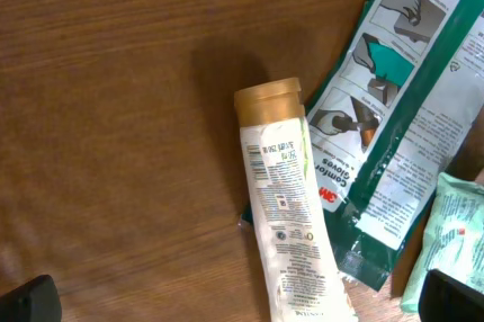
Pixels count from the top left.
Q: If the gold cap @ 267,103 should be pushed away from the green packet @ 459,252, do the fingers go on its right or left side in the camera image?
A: right
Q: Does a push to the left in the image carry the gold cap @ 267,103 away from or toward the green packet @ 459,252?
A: away from
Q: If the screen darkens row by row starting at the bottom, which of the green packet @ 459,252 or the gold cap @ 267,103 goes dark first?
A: the green packet
